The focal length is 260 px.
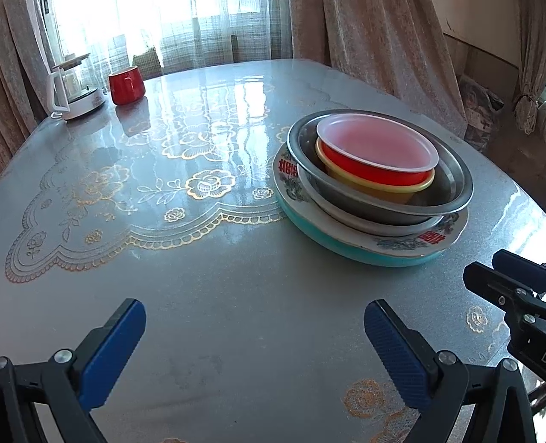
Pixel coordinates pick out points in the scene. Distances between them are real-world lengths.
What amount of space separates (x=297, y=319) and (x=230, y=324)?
0.159 ft

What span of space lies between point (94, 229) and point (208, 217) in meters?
0.131

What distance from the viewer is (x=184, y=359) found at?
0.153 meters

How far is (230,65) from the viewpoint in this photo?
2.461 feet

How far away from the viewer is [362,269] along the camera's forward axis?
0.209 m

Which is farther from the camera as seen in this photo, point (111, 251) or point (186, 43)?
point (186, 43)

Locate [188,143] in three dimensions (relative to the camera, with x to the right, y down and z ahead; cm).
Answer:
(-12.4, -11.6, 36.1)

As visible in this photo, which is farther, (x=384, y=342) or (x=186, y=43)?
(x=186, y=43)

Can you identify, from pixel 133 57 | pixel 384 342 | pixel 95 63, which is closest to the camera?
pixel 384 342

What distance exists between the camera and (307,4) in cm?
77.4

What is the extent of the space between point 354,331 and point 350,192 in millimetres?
98

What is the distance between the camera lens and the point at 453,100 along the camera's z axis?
3.649ft

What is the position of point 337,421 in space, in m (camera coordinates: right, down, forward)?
(0.043, 0.124, 0.125)

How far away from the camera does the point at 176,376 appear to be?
14.4cm

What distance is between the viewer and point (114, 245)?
0.728 ft

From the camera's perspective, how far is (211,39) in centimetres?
90.1

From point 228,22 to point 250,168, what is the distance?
98.9 centimetres

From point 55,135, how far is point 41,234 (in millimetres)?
403

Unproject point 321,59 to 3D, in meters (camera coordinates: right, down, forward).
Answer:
(0.222, -0.696, 0.960)

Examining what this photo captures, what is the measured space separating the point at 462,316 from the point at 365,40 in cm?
103.5

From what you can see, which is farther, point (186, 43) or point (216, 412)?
point (186, 43)

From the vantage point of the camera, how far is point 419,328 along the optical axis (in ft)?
0.549

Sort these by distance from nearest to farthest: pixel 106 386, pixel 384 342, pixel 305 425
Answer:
pixel 106 386, pixel 384 342, pixel 305 425
